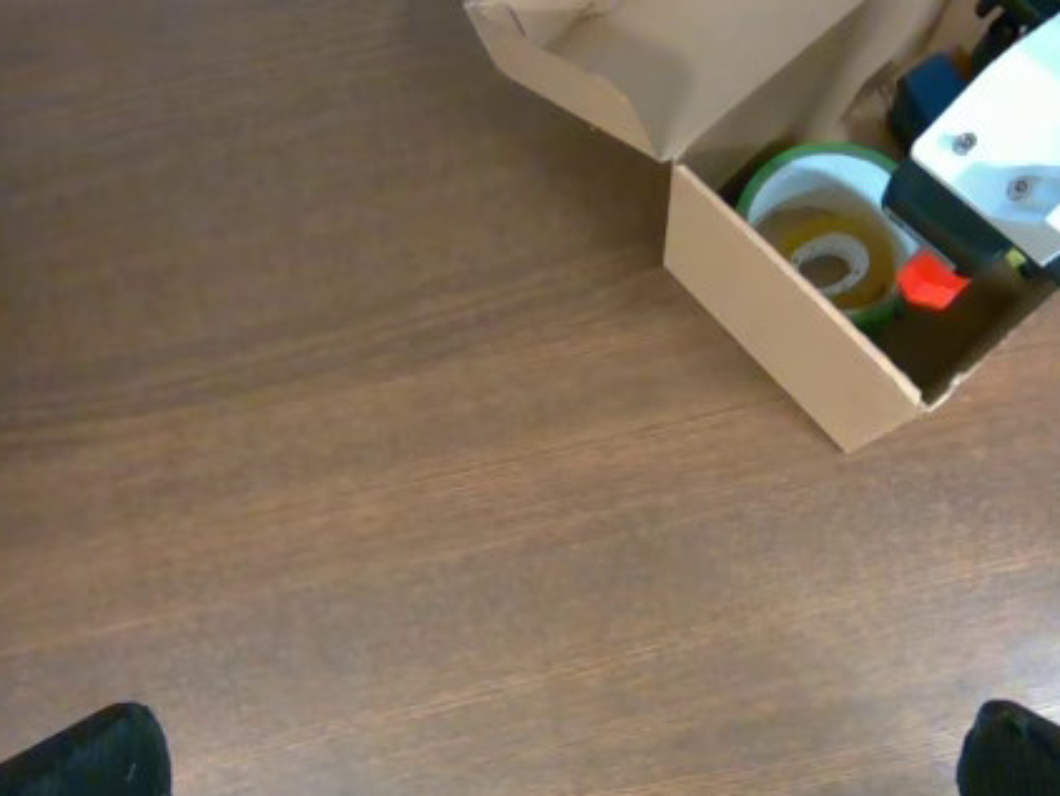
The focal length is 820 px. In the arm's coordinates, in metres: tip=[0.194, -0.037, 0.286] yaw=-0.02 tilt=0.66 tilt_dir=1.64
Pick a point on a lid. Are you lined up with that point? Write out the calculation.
Lid: at (646, 64)
Going straight down, the gripper lands at: (611, 649)
Gap right in the image ≈ 0.016 m
Gap up in the image ≈ 0.241 m
Image right, in the arm's axes = (cos(yaw), sin(yaw)) = (cos(-0.02), sin(-0.02)) = (1.000, -0.020)
Image up, in the arm's axes = (-sin(yaw), cos(yaw)) = (0.020, 1.000)
Move = gap right * image right + gap up * image up = 0.016 * (1.000, -0.020) + 0.241 * (0.020, 1.000) = (0.021, 0.241) m
New position = tip + move = (0.194, -0.037) + (0.021, 0.241) = (0.215, 0.204) m
Length of the move = sqrt(0.021^2 + 0.241^2) = 0.242 m
Lined up (within 0.02 m)? 0.242 >= 0.02, so no
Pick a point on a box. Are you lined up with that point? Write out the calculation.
Box: at (717, 79)
Going straight down, the gripper lands at: (611, 649)
Gap right in the image ≈ 0.044 m
Gap up in the image ≈ 0.229 m
Image right, in the arm's axes = (cos(yaw), sin(yaw)) = (cos(-0.02), sin(-0.02)) = (1.000, -0.020)
Image up, in the arm's axes = (-sin(yaw), cos(yaw)) = (0.020, 1.000)
Move = gap right * image right + gap up * image up = 0.044 * (1.000, -0.020) + 0.229 * (0.020, 1.000) = (0.049, 0.228) m
New position = tip + move = (0.194, -0.037) + (0.049, 0.228) = (0.243, 0.191) m
Length of the move = sqrt(0.049^2 + 0.228^2) = 0.233 m
Lined up (within 0.02 m)? 0.233 >= 0.02, so no
